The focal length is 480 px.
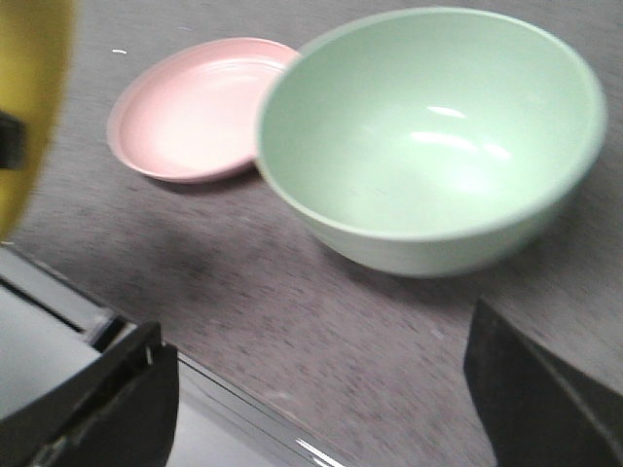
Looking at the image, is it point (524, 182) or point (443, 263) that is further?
point (524, 182)

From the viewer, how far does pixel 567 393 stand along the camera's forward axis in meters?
0.08

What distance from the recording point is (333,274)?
0.34 meters

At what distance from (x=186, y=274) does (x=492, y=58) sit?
0.884 ft

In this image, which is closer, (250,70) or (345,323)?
(345,323)

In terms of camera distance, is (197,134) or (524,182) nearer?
(524,182)

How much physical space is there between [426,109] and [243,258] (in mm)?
182

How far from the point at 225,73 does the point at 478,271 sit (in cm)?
34.2

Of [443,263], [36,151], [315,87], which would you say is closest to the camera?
[36,151]

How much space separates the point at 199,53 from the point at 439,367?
0.41m

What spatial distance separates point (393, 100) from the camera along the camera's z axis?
0.38 meters

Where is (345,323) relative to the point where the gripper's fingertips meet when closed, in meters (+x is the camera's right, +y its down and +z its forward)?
(0.021, 0.034, 0.194)

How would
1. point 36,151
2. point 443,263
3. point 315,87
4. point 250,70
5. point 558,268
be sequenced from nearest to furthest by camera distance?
point 36,151 < point 443,263 < point 558,268 < point 315,87 < point 250,70

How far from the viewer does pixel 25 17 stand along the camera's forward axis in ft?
0.63

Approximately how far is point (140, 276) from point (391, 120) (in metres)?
0.23

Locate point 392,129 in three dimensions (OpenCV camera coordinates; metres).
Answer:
(0.067, -0.073, 0.381)

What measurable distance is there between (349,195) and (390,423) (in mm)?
160

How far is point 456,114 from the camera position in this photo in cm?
36.6

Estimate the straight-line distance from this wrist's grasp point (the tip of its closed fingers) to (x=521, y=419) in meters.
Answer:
0.05

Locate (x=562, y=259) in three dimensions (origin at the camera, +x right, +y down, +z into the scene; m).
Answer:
(0.160, 0.023, 0.306)

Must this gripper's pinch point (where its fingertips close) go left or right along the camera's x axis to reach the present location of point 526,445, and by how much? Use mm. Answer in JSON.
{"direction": "right", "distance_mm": 36}

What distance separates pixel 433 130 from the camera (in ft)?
1.23

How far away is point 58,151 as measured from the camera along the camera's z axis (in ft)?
1.65

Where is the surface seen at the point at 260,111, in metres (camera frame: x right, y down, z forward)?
(-0.031, -0.072, 0.310)

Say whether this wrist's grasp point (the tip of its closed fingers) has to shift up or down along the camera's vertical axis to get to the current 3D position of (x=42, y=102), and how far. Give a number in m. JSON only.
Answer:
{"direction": "up", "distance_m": 0.085}

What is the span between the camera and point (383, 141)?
0.38m

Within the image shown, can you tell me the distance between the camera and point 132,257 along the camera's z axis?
15.28 inches
